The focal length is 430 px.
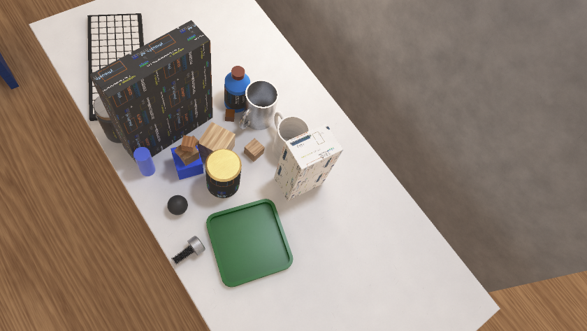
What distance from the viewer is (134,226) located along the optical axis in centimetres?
178.1

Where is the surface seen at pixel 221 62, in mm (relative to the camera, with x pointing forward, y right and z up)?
(1098, -186, 264)

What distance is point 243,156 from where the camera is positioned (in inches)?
39.48

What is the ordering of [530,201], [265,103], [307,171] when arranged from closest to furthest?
[307,171] → [530,201] → [265,103]

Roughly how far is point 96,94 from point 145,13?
277mm

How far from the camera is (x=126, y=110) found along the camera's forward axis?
0.759m

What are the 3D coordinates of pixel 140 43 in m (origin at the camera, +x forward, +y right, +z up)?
(1.066, -0.384, 0.306)

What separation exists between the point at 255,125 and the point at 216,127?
0.335ft

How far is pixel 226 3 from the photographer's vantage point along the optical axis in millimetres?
1178

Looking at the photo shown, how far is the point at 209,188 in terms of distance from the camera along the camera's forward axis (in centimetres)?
93.2

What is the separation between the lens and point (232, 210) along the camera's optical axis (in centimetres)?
93.1

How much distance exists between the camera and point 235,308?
866 mm

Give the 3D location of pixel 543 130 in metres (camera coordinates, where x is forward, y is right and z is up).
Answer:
(0.784, 0.457, 0.064)

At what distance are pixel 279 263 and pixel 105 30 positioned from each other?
2.349 feet

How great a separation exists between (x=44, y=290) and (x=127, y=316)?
333 millimetres

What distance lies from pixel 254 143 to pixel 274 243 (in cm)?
23.1

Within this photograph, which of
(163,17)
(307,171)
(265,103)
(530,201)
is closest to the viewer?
(307,171)

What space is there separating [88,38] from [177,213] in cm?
51.3

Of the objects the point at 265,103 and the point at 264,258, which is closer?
the point at 264,258

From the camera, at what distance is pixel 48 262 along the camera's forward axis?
1.675 meters

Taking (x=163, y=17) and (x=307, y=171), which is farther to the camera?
(x=163, y=17)

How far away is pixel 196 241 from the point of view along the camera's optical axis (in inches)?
34.26
